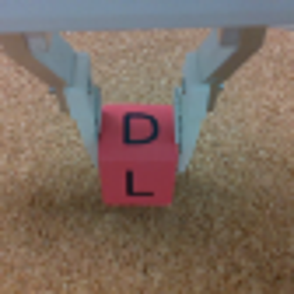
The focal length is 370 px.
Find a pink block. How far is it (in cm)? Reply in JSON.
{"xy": [138, 148], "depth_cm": 15.9}
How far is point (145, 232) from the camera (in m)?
0.183
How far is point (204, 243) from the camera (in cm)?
18.0
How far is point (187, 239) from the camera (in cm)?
18.1
